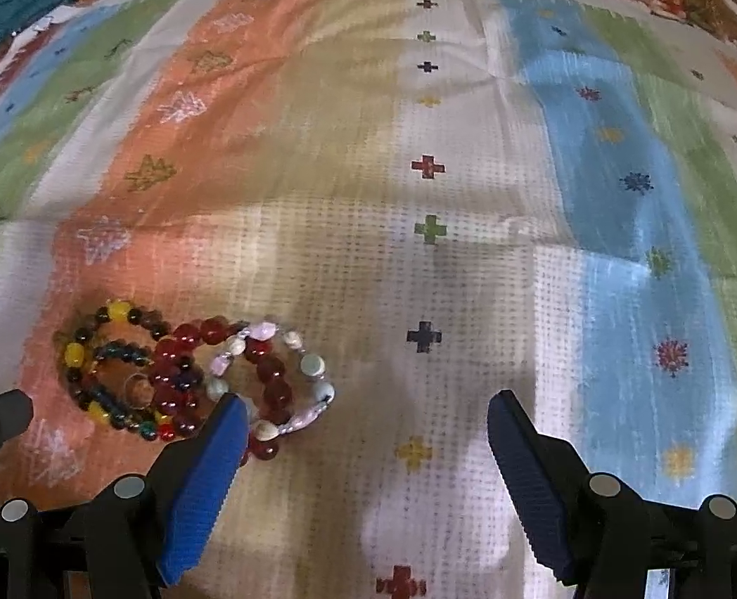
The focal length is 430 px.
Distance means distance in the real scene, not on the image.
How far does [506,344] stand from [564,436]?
0.172ft

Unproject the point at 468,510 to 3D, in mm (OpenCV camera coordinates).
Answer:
(42, 89, 164)

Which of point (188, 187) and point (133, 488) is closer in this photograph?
point (133, 488)

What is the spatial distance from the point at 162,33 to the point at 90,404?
1.245 ft

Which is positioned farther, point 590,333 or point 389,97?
point 389,97

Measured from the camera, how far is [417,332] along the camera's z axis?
0.674 feet

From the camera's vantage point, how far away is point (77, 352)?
0.654ft

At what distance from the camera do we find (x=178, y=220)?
229 mm

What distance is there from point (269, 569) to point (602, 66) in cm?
45.6

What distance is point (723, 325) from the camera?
0.199 metres

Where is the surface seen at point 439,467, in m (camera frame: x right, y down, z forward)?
(0.030, 0.071, 0.173)

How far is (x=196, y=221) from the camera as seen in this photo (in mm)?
226

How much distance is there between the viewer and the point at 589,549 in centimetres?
6.2

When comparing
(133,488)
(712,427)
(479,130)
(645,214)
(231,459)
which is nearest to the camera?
(133,488)

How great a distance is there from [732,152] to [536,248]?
11.27 inches

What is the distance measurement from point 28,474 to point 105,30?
1.638ft

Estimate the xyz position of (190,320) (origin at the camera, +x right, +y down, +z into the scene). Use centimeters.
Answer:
(-9.4, 1.1, 21.5)

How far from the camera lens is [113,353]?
20.4cm

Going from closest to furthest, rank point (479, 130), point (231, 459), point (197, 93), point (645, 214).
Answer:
point (231, 459) < point (645, 214) < point (479, 130) < point (197, 93)

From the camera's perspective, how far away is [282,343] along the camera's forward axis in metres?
0.207

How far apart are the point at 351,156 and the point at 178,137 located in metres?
0.132

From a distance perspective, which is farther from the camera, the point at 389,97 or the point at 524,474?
the point at 389,97

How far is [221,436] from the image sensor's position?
99mm
